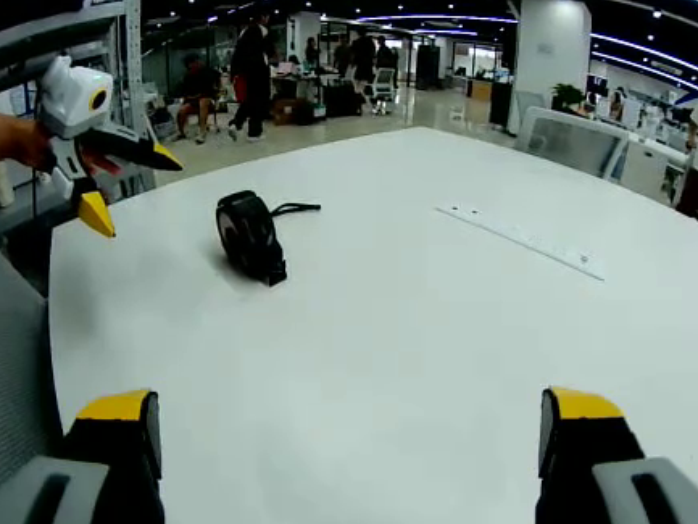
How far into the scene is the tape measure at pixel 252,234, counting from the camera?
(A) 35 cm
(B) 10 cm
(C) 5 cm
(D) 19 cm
A
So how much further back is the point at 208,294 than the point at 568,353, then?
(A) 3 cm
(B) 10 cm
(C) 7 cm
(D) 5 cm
C
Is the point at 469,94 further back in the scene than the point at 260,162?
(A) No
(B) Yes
B
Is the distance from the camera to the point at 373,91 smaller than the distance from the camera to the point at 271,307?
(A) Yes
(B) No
B
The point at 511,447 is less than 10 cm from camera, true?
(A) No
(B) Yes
A
